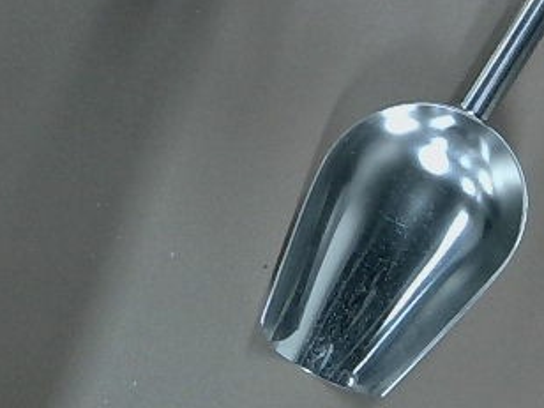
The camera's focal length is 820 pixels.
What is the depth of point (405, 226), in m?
0.39
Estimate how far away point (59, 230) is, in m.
0.39
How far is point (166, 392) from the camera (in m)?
0.40
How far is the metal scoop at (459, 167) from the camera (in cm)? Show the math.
Real size ≈ 8.1 cm
Edges: (387, 108), (523, 221)
Size in pixels = √((523 - 387)² + (221 - 108)²) = 177 px
Depth = focal length · real size / size in pixels = 820 · 8.1 / 177 = 37.5 cm
